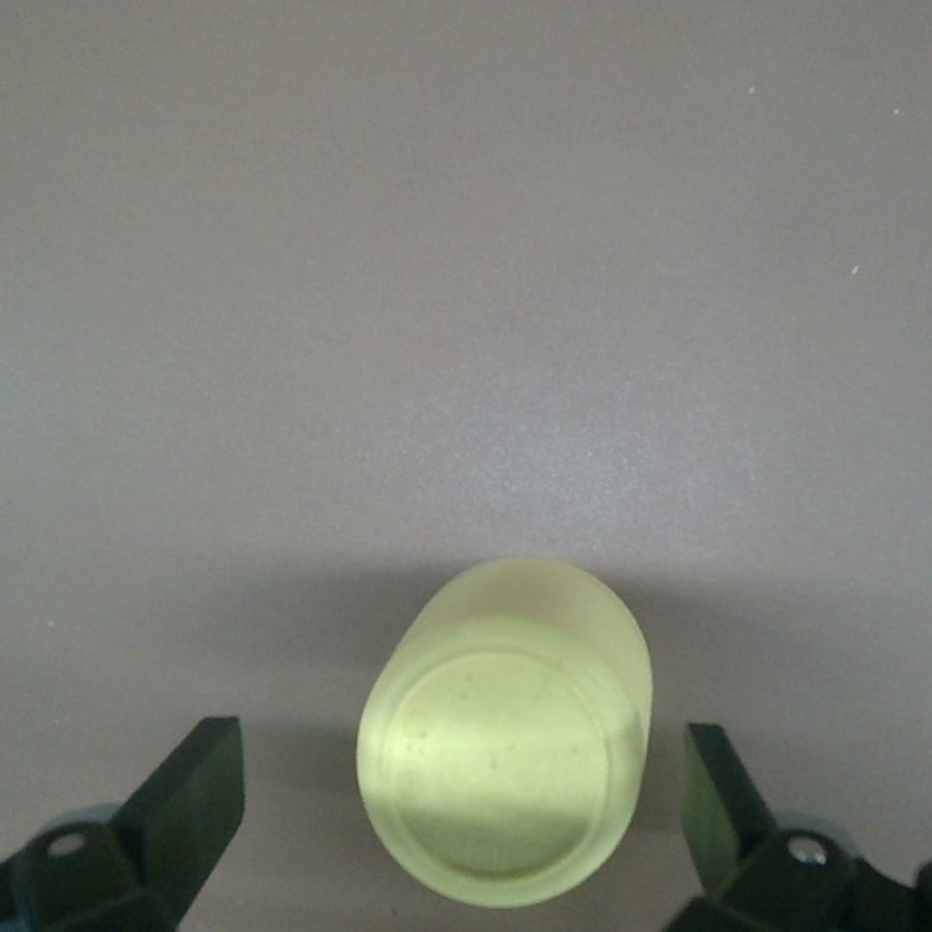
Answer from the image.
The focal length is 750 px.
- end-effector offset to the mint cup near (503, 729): 0.3 in to the right; 0.5 in up; 0.8 in back
